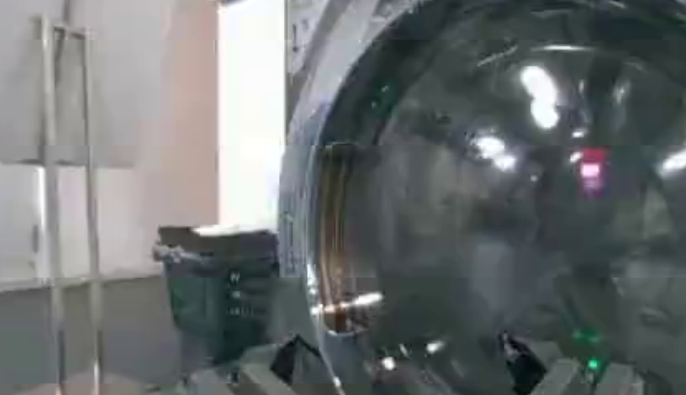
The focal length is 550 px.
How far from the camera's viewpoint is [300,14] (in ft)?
2.148

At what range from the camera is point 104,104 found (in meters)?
1.435

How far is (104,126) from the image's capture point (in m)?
1.448

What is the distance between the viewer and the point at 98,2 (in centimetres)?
136.0

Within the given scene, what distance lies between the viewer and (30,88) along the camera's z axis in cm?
129.8

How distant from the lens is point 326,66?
0.626 meters

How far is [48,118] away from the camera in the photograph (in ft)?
4.336

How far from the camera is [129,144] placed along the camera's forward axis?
1.505 metres
